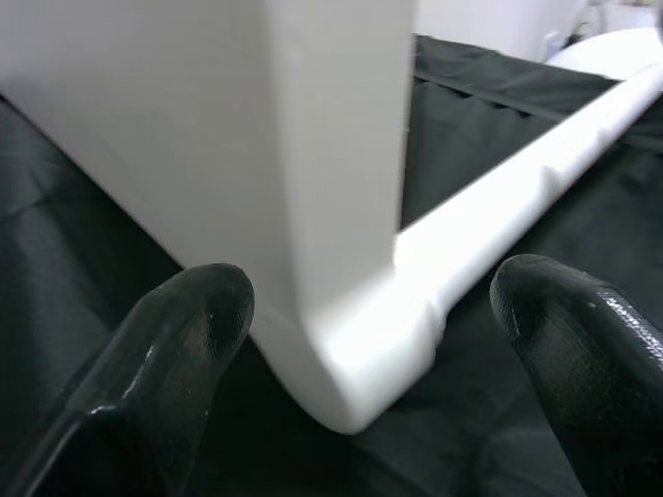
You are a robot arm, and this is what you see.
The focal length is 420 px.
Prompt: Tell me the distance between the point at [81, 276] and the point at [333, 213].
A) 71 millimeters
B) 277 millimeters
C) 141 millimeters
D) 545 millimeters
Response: C) 141 millimeters

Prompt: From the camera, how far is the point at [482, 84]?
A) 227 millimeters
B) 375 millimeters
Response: B) 375 millimeters

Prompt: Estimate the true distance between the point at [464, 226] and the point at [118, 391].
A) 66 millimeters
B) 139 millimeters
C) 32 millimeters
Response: B) 139 millimeters

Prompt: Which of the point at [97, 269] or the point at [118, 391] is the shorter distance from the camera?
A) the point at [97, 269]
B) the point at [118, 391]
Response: B) the point at [118, 391]

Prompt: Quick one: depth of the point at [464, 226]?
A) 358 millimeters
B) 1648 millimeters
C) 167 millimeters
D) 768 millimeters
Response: C) 167 millimeters

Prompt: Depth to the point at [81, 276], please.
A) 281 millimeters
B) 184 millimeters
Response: B) 184 millimeters

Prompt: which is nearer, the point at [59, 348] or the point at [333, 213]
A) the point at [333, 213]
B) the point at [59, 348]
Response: A) the point at [333, 213]

